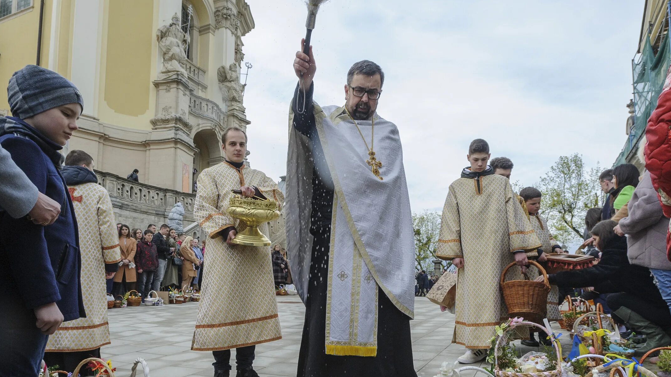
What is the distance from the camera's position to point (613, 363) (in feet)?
8.92

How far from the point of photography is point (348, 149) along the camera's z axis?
331 cm

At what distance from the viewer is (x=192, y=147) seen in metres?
22.8

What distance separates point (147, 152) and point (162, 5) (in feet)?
20.6

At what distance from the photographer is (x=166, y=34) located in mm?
22588

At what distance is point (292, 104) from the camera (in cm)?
330

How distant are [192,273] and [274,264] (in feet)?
9.40

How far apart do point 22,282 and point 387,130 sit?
231 cm

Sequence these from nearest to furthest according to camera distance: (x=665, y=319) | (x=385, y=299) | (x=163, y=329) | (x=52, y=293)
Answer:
(x=52, y=293) → (x=385, y=299) → (x=665, y=319) → (x=163, y=329)

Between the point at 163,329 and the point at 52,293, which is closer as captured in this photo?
the point at 52,293

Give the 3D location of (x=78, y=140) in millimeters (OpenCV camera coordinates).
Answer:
(-9652, -1778, 20111)

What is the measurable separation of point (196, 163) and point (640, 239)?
24532 millimetres

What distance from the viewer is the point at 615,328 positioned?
5.32 m

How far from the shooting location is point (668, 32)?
9886 mm

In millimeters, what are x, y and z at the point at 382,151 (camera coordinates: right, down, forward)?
(297, -231, 3430)

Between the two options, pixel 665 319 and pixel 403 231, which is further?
pixel 665 319

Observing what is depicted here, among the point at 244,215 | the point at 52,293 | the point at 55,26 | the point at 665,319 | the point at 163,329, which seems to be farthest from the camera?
the point at 55,26

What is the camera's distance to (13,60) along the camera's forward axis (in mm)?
22956

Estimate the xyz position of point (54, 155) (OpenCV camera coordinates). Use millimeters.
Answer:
(-1140, -131, 2169)

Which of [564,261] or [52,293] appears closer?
[52,293]

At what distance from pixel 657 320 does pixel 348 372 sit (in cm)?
330

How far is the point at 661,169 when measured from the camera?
176cm

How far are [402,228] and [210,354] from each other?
3.27m
